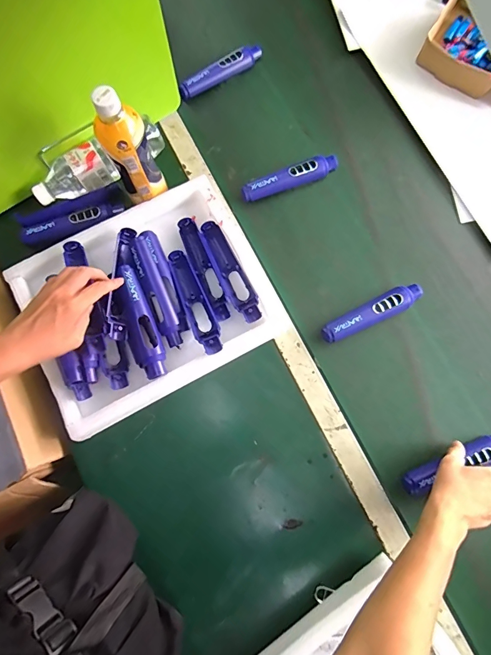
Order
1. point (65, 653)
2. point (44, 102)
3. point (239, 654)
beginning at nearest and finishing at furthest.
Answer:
point (65, 653) < point (239, 654) < point (44, 102)

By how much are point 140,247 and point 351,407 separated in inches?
15.73

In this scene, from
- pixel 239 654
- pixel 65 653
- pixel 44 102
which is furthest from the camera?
pixel 44 102

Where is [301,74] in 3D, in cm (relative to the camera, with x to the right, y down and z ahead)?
(10.5, -47.4, 72.2)

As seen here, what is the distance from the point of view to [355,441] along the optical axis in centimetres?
57.7

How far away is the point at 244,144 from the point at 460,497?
63.3 cm

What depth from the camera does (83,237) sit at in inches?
23.65

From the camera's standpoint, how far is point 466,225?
65.8cm

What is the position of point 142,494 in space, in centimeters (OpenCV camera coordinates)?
(-15.1, 24.5, 56.7)

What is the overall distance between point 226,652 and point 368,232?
0.646 meters

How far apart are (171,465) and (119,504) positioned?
3.55 inches

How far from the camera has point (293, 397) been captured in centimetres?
59.4

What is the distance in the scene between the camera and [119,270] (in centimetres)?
56.3

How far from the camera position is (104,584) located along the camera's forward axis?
42.4 centimetres

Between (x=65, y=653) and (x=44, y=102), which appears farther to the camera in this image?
(x=44, y=102)

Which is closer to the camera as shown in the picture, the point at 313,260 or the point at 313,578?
the point at 313,578

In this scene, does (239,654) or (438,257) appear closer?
(239,654)

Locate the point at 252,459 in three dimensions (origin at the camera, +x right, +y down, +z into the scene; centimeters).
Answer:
(1.1, 19.8, 57.8)

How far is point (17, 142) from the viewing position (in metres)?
0.639

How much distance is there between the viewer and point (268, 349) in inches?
23.84

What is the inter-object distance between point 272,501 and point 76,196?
58.3 centimetres

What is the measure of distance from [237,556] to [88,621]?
0.709 ft

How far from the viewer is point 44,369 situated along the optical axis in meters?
0.546
